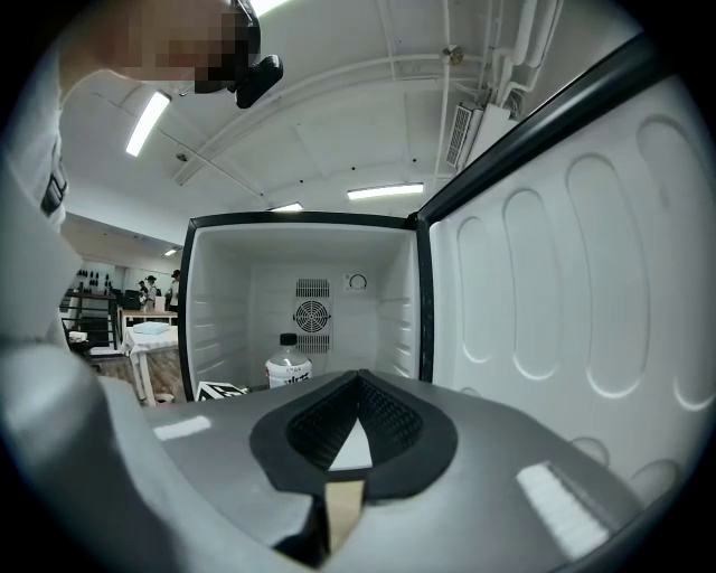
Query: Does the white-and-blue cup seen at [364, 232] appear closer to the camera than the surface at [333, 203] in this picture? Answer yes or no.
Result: white-and-blue cup not found
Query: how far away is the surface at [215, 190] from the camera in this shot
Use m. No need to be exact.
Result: 2.8
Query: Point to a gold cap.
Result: not in view
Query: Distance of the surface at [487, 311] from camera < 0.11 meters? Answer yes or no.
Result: no
